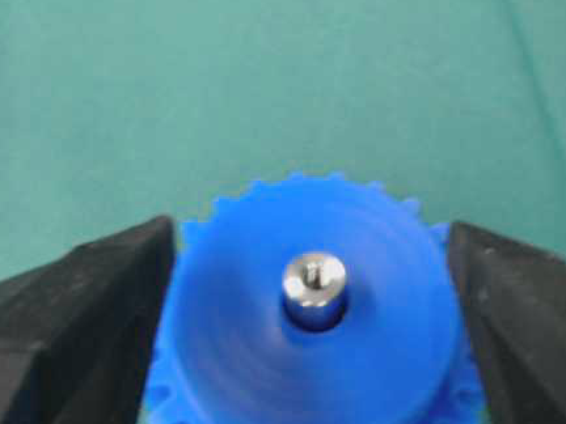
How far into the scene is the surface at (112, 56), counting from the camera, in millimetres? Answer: 261 millimetres.
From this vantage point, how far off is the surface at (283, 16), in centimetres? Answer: 26.7 centimetres.
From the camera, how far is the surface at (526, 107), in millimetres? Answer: 248 millimetres.
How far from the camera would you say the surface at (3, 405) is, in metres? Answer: 0.086 metres.
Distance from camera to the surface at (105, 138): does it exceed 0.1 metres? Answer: Yes.
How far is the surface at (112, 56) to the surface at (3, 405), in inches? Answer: 7.4 inches.
